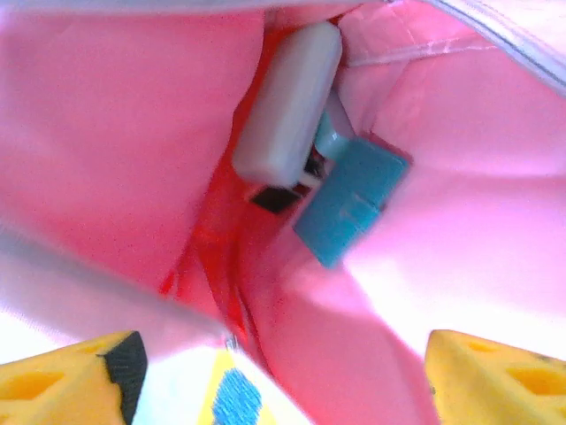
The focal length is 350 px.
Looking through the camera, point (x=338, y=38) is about 26.2 cm away.
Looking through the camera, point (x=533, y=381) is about 7.1 cm away.
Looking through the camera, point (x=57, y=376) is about 6.9 cm away.
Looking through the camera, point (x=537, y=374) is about 7.0 cm away.
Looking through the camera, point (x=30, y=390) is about 7.1 cm away.
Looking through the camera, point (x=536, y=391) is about 7.1 cm away.
